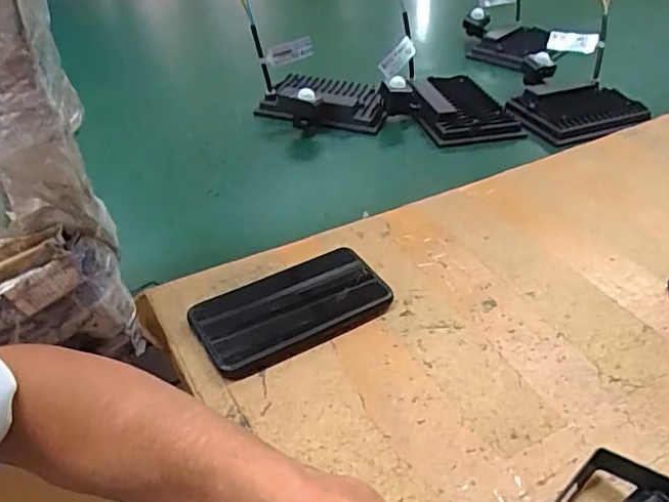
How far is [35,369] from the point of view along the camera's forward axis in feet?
1.057

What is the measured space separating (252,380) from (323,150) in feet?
1.369

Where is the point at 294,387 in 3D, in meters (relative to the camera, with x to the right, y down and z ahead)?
(-0.029, 0.100, 0.414)

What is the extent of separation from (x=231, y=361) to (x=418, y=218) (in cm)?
25.5

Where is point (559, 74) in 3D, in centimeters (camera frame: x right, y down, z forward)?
(35.4, -27.8, 89.8)

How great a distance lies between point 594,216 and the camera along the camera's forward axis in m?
0.587

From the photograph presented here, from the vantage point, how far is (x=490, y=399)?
0.413m

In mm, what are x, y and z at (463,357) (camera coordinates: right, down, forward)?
(100, 82, 444)

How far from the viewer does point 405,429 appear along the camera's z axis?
391 mm

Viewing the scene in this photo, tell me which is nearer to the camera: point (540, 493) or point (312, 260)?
point (540, 493)

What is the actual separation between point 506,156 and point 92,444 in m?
0.628

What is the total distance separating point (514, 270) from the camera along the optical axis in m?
0.524

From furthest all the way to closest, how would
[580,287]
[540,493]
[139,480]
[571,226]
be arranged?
[571,226] > [580,287] > [540,493] > [139,480]

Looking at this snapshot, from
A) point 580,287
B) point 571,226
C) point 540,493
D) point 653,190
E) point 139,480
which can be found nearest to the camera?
point 139,480

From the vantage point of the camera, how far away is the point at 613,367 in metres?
0.438

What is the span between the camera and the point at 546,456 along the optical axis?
376 mm

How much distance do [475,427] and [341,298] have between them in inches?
5.85

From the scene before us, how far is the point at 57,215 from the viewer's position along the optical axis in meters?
0.370

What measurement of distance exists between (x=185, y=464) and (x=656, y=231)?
1.682 ft

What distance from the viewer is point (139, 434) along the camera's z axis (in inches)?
11.45

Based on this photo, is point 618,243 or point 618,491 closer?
point 618,491

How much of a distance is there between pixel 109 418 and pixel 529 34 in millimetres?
1104
